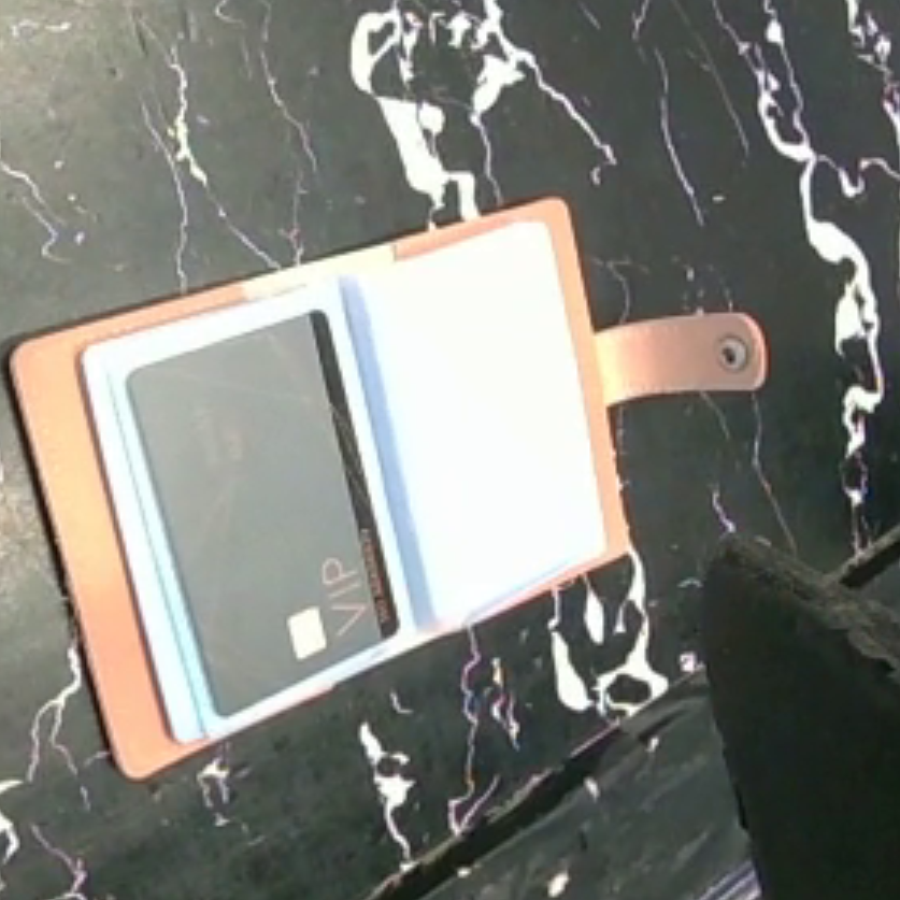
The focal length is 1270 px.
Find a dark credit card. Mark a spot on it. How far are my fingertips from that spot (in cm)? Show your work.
Where the fingertips would meet: pixel (319, 547), depth ≈ 14.9 cm
Dark credit card: pixel (262, 491), depth ≈ 29.8 cm
Ahead = object depth - fingertip depth = 29.8 - 14.9 = 14.9 cm
Right of the fingertips ≈ -1.5 cm
Down from the fingertips ≈ 0.6 cm
Distance = √(ahead² + right² + down²) = √(14.9² + (-1.5)² + 0.6²) = 15.0 cm
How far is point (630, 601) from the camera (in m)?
0.37
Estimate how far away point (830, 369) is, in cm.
41.4
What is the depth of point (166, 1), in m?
0.29
